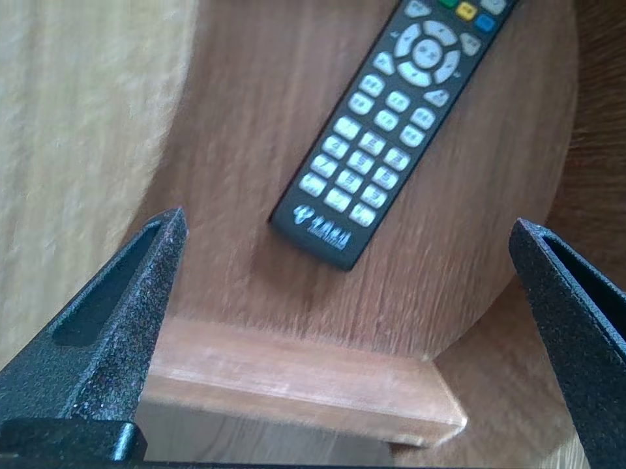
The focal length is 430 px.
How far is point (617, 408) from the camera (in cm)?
7.4
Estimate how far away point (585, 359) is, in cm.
8.4
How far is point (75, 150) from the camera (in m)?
0.13
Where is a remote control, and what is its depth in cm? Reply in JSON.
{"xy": [437, 33], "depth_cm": 20.1}
